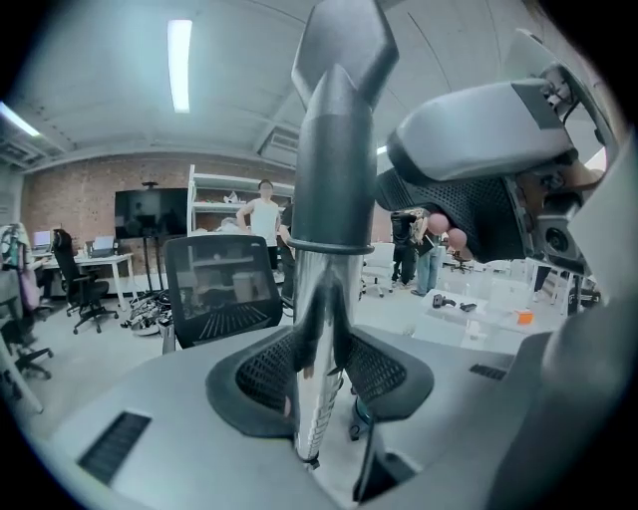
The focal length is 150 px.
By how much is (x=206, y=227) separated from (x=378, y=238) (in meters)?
5.798

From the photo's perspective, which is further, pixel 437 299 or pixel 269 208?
pixel 269 208

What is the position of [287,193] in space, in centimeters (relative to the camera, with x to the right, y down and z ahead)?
(-70.2, -135.8, 328.4)

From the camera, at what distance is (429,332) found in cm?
113.0

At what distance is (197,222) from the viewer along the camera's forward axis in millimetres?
2355

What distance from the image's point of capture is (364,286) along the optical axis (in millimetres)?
2964

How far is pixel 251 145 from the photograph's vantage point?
9.231 feet

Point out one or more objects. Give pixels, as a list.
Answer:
- chrome wand [317, 330]

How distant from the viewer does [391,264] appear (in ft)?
8.468

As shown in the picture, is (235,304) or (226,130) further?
(226,130)

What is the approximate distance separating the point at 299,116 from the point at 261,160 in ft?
4.380

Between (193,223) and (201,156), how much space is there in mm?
1375

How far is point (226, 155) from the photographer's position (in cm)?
254.2

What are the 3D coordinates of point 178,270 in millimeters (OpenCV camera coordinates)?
(-581, 72, 499)

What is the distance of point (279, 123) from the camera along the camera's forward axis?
198.8cm

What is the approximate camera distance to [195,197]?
223.7 cm

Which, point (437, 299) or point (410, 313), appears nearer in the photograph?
point (437, 299)

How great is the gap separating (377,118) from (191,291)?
10.826 ft
